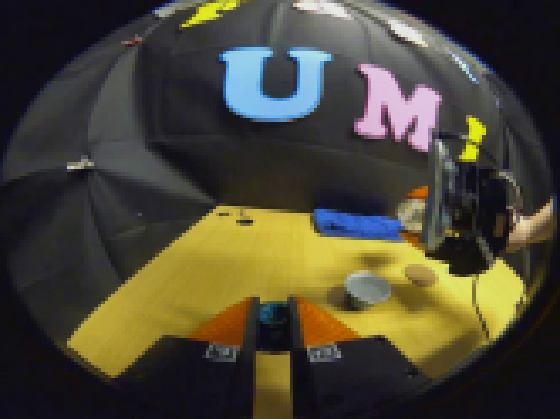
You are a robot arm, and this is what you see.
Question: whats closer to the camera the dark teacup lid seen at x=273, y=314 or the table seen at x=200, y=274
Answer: the dark teacup lid

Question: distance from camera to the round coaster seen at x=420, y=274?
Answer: approximately 12.6 inches

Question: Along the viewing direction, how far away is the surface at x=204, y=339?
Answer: approximately 2.8 inches

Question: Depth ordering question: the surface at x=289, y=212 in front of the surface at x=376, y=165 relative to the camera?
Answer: no

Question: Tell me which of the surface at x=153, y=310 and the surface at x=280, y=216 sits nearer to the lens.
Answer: the surface at x=153, y=310

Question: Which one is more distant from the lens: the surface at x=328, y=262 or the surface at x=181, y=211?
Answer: the surface at x=181, y=211

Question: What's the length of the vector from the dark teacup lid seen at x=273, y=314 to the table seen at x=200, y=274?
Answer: approximately 9.9 inches

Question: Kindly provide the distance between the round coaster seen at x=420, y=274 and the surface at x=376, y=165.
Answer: approximately 16.0 inches

